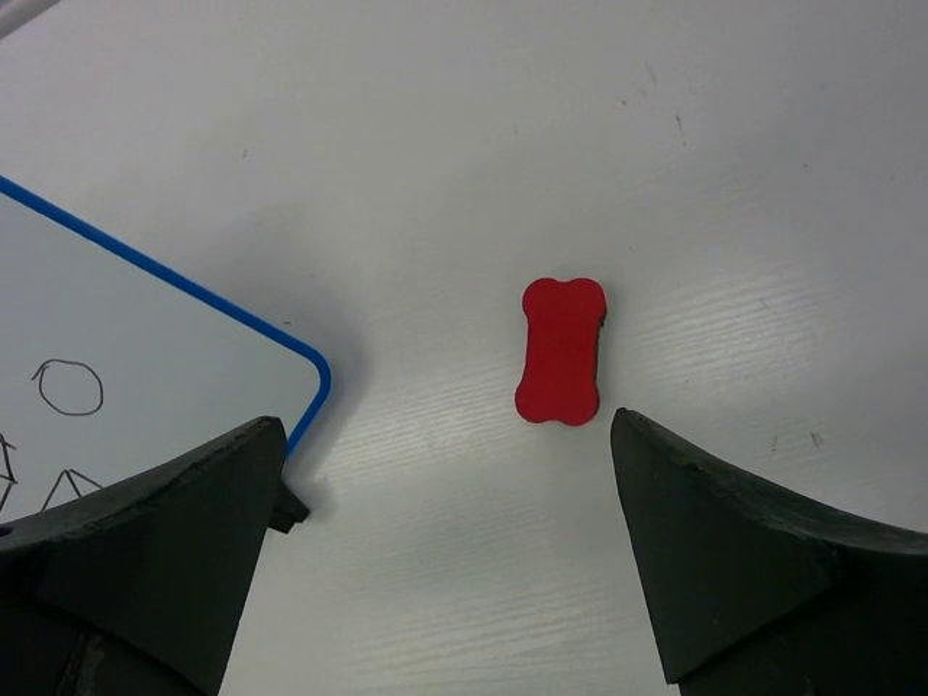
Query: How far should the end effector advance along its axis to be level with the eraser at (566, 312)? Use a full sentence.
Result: Along where the gripper points, the separation between its tips and the eraser at (566, 312) is 0.113 m.
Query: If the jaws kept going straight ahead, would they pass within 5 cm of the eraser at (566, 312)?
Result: Nope
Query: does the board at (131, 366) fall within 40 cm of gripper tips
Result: Yep
